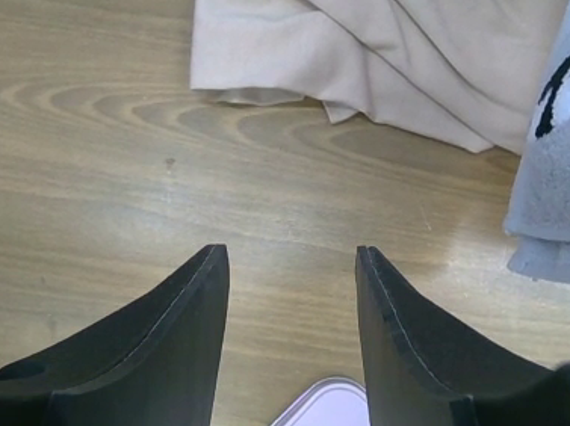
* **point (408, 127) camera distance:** 35cm
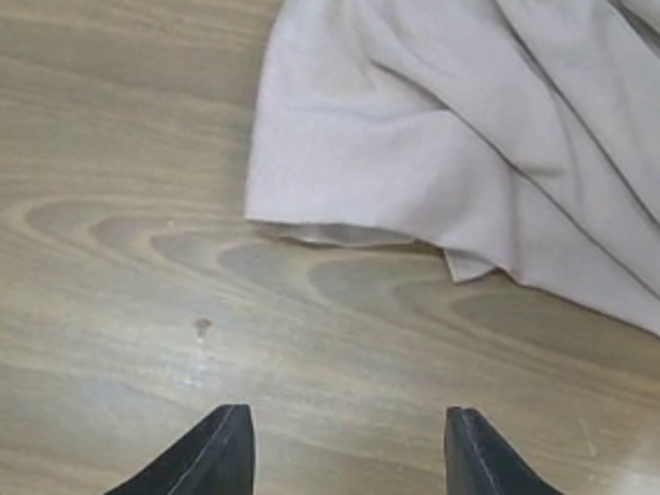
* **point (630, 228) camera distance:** 34cm
